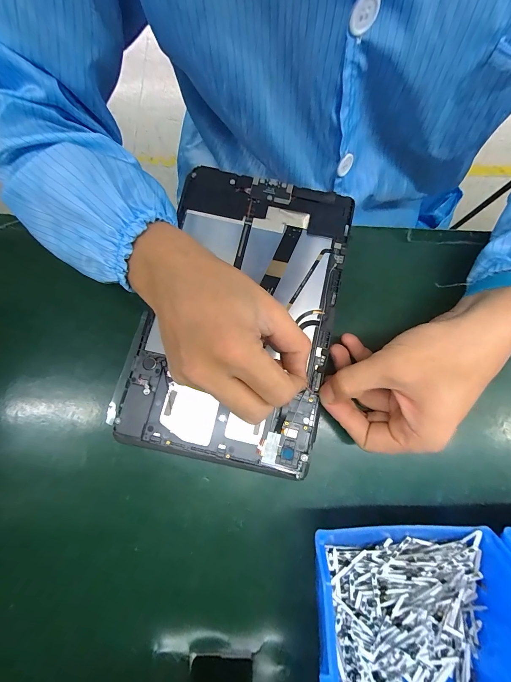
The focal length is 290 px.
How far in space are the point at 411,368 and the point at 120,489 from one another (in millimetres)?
239

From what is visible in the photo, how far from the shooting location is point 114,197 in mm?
195

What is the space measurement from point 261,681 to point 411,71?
44.3 centimetres

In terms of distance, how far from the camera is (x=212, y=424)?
0.739 feet

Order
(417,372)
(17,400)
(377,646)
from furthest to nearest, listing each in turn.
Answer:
(17,400), (377,646), (417,372)

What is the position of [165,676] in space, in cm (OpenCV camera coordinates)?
(-6.4, 23.9, 20.7)

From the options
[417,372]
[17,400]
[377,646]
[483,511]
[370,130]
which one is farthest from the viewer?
[17,400]

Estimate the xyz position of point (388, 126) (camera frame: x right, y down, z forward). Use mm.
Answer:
(120, -194, 264)

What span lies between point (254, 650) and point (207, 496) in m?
0.108

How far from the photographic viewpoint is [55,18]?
189mm

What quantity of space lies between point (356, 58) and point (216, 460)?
0.997ft

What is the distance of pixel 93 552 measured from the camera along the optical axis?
229mm

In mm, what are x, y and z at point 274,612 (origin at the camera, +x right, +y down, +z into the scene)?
(14, 201, 216)

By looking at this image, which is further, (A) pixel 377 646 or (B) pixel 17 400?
(B) pixel 17 400

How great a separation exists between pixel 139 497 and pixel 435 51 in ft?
1.281

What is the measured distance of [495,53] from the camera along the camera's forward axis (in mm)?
201

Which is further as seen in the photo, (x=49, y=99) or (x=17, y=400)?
(x=17, y=400)

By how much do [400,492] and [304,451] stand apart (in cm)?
9.5

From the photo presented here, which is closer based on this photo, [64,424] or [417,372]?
[417,372]

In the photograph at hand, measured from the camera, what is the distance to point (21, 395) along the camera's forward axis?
0.340 metres

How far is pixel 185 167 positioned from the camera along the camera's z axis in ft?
1.368

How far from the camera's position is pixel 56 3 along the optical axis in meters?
0.184

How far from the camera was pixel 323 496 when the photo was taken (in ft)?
0.777
